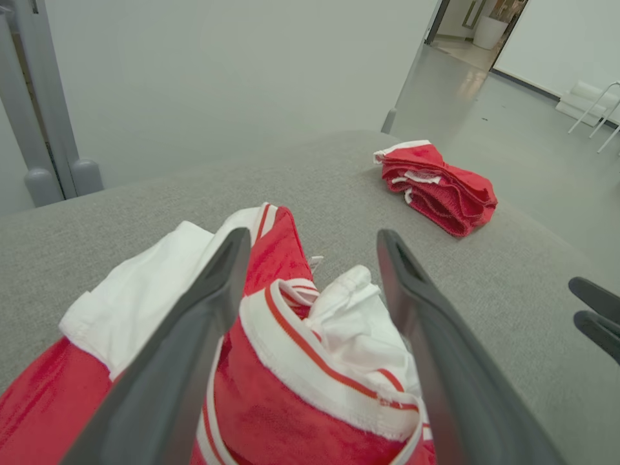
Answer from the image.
In this image, the depth of pixel (416, 311) is roughly 75 millimetres.
In this image, the depth of pixel (91, 115) is roughly 490 millimetres.
In this image, the depth of pixel (509, 265) is roughly 406 millimetres.
In this image, the depth of pixel (247, 183) is roughly 402 millimetres.
In this image, the depth of pixel (537, 329) is roughly 336 millimetres.
